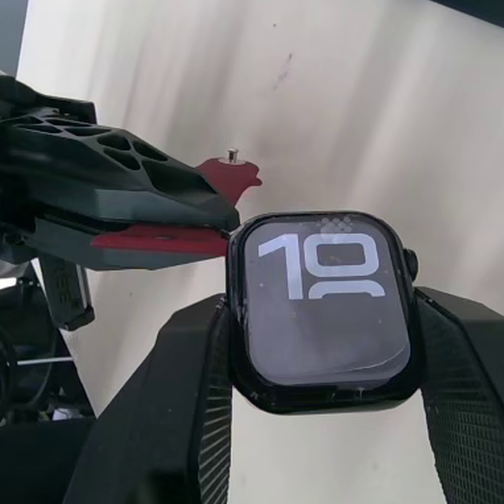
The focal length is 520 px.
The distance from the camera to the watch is 9.2cm.
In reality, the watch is 3.3cm wide.
